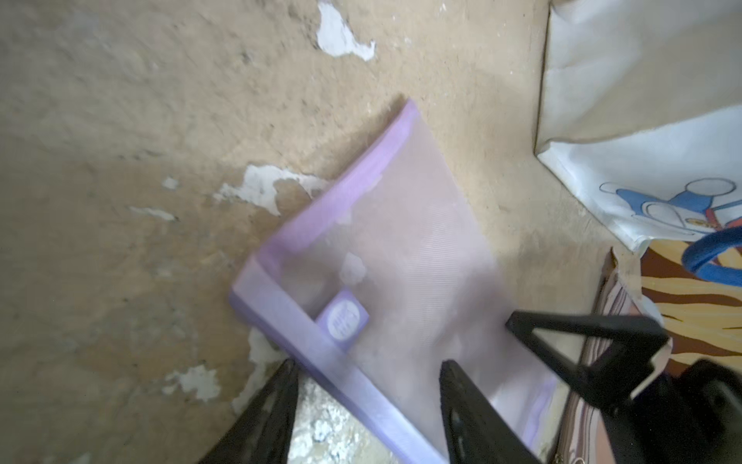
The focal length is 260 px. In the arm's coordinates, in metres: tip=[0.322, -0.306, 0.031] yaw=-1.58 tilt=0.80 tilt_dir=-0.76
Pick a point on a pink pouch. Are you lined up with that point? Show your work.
Pink pouch: at (387, 237)
Spot straight below the gripper: (348, 361)
Offset right in the image: about 0.023 m
Offset up in the image: about 0.049 m
Image right, in the arm's axes = (cos(yaw), sin(yaw)) = (cos(-1.58), sin(-1.58)) = (-0.009, -1.000)
Image up, in the arm's axes = (-sin(yaw), cos(yaw)) = (1.000, -0.009)
Move = offset right * image right + offset up * image up = 0.023 * (-0.009, -1.000) + 0.049 * (1.000, -0.009) = (0.049, -0.023) m
Goal = tip + move = (0.322, -0.306) + (0.049, -0.023) = (0.371, -0.329) m
Distance to move = sqrt(0.049^2 + (-0.023)^2) = 0.054 m
Lined up (within 0.02 m)? 0.054 >= 0.02, so no
